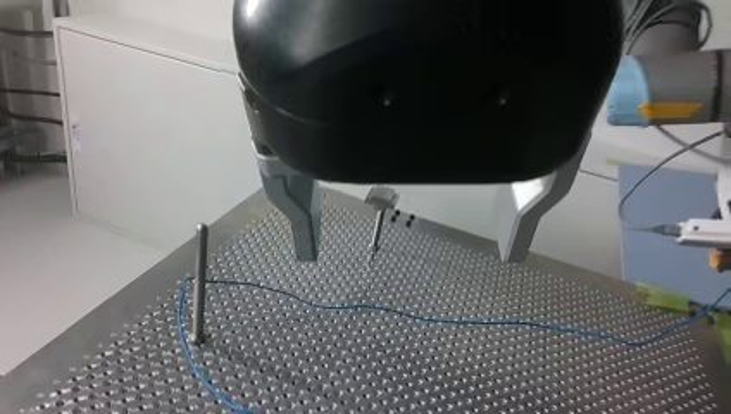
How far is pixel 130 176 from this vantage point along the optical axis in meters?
1.78

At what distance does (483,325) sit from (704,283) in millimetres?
485

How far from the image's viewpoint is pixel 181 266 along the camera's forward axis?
73.5cm

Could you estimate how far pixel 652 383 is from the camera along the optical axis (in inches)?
27.80

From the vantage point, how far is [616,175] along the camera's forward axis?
1302mm

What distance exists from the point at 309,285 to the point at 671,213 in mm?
843

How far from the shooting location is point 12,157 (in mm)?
2064

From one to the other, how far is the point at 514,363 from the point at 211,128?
1.23m

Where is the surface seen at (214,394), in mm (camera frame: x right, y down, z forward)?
(-165, 180, 554)

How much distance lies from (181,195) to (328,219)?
39.36 inches

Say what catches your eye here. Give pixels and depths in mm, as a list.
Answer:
- upright post [200, 285]: 581 mm

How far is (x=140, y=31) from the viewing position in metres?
1.65

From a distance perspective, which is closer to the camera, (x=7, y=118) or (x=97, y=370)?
(x=97, y=370)

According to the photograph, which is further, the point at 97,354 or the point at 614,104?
the point at 97,354

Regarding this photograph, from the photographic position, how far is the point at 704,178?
1264 millimetres

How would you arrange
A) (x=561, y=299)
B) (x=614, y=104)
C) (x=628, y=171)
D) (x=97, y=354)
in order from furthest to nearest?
(x=628, y=171), (x=561, y=299), (x=97, y=354), (x=614, y=104)

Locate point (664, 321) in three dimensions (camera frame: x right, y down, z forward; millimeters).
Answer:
(469, 157, 842)

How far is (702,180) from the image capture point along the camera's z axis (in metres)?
1.26
